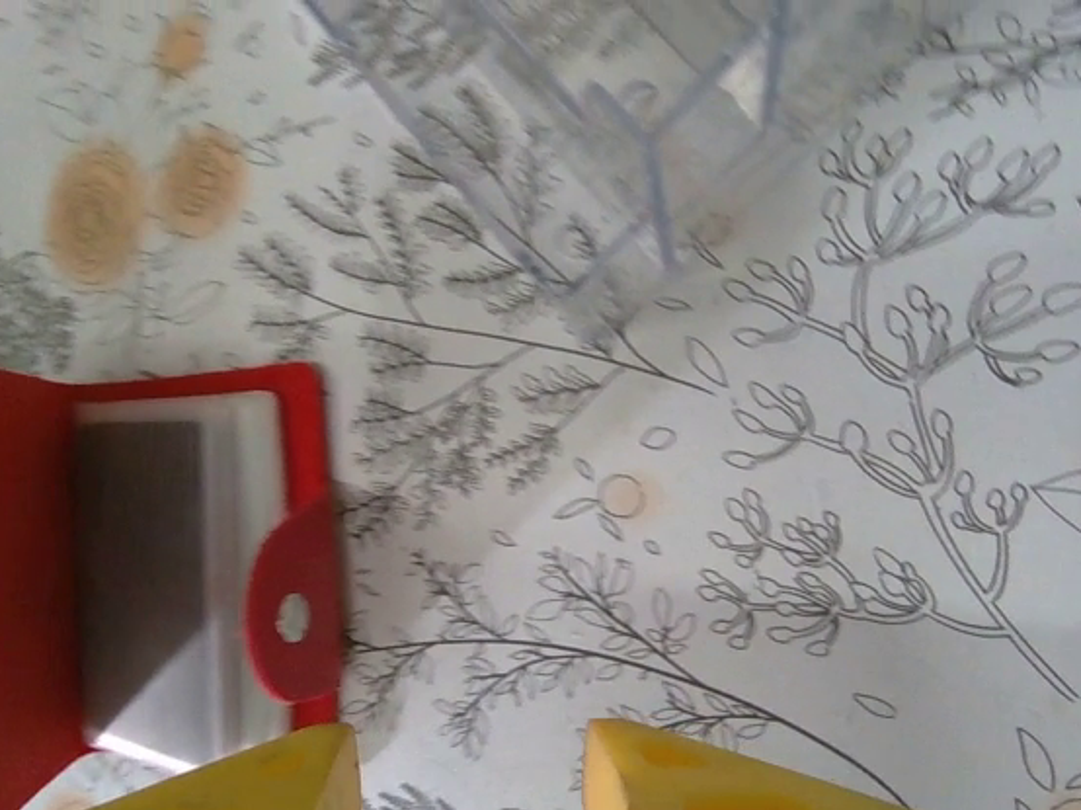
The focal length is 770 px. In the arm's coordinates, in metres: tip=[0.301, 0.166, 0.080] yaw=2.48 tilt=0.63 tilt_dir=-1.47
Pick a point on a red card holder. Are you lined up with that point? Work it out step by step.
Red card holder: at (8, 707)
Going straight down, the gripper lands at: (622, 641)
Offset right in the image ≈ -0.135 m
Offset up in the image ≈ -0.019 m
Image right, in the arm's axes = (cos(yaw), sin(yaw)) = (cos(2.48), sin(2.48)) = (-0.789, 0.614)
Image up, in the arm's axes = (-sin(yaw), cos(yaw)) = (-0.614, -0.789)
Move = offset right * image right + offset up * image up = -0.135 * (-0.789, 0.614) + (-0.019) * (-0.614, -0.789) = (0.118, -0.068) m
Target = tip + move = (0.301, 0.166) + (0.118, -0.068) = (0.419, 0.098) m
Length of the move = sqrt(0.118^2 + (-0.068)^2) = 0.136 m
Lined up (within 0.02 m)? 0.136 >= 0.02, so no
